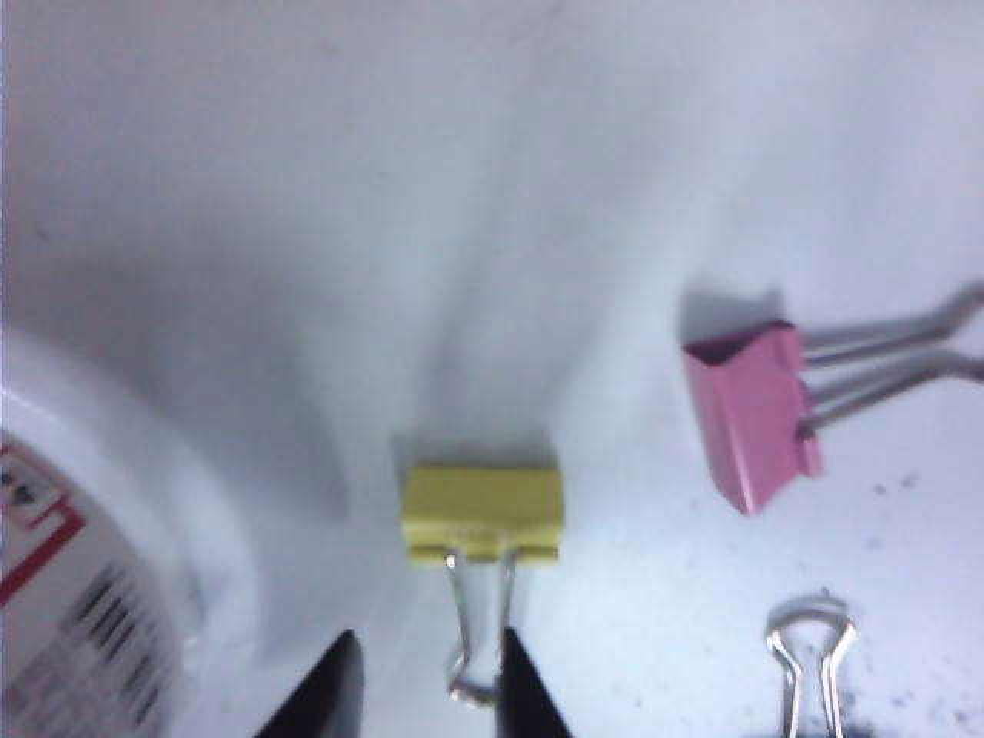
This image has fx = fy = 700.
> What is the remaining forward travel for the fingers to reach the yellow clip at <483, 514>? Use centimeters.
1.9
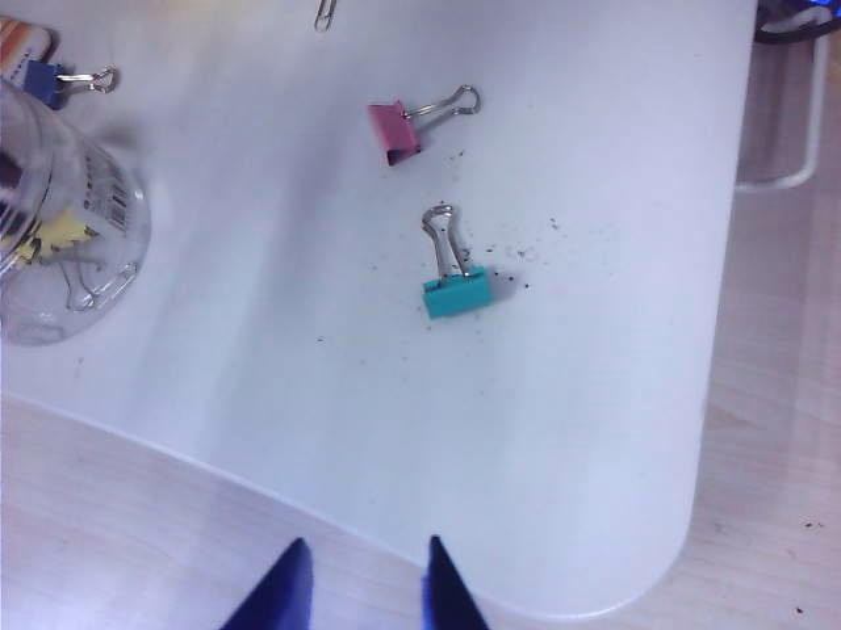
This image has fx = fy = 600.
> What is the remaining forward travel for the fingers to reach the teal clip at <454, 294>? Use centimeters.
13.7
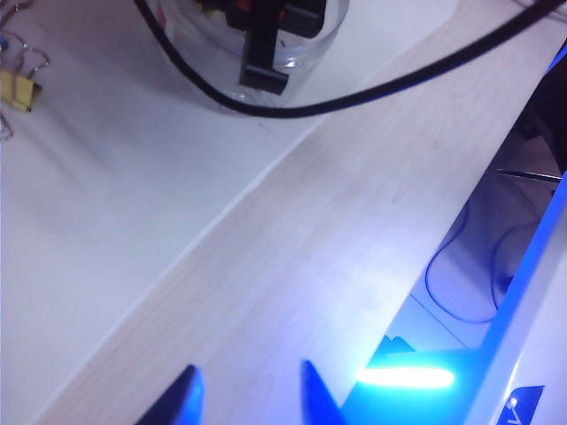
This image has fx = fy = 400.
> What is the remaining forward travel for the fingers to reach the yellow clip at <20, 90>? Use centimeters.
14.4
